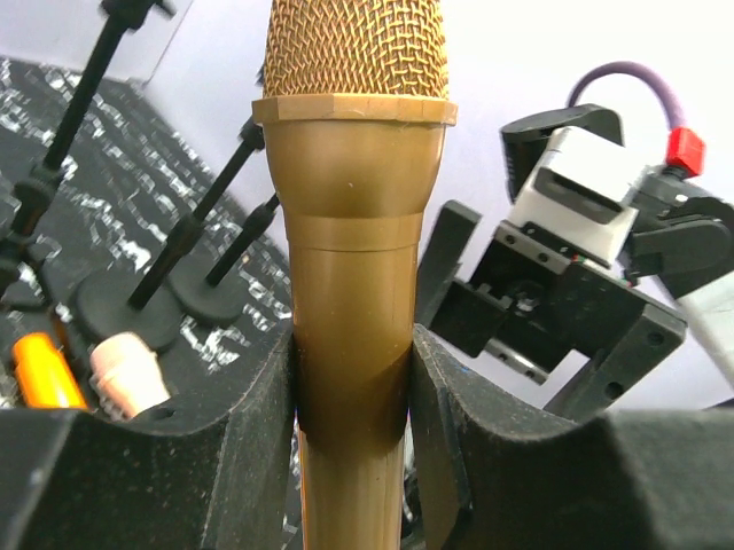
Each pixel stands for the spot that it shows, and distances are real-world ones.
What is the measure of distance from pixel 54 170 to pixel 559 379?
0.661 m

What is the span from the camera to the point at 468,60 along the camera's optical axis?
612 mm

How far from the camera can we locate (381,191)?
0.335ft

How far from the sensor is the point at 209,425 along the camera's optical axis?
0.203 feet

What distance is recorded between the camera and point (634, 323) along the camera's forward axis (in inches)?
8.54

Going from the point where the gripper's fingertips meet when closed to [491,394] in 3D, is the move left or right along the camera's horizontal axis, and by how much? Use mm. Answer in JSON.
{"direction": "right", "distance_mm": 28}

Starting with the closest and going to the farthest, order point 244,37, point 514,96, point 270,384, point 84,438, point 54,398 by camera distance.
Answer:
1. point 84,438
2. point 270,384
3. point 54,398
4. point 514,96
5. point 244,37

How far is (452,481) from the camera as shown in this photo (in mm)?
73

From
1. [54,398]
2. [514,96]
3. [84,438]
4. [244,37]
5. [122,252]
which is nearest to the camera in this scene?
[84,438]

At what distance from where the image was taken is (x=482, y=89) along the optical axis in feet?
2.012

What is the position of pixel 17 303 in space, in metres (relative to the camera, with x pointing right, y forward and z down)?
(-0.302, 0.394, 0.022)

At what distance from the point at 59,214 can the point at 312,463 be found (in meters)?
0.492

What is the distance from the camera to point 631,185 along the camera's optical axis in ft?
0.624

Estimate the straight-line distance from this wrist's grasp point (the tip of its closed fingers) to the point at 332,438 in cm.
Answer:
3.6

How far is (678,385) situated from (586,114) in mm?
497

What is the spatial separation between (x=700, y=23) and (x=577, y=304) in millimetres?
484

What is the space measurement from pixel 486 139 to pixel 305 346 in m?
0.578

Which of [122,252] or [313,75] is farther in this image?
[122,252]

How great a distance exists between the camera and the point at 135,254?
52.8 cm

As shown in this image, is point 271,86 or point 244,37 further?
point 244,37

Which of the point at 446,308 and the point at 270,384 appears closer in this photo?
the point at 270,384

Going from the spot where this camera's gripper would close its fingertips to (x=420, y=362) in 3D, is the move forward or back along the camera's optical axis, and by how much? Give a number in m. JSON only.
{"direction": "back", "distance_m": 0.041}

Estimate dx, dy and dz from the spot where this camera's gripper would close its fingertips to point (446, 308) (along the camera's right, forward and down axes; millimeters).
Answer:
(57, 134, 1)

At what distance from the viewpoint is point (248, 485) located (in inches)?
2.84

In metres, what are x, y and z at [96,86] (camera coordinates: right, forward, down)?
(-0.161, 0.273, -0.118)

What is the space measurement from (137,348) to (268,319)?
0.236 metres

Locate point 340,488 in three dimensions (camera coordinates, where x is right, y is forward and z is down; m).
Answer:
(-0.005, 0.131, 0.062)
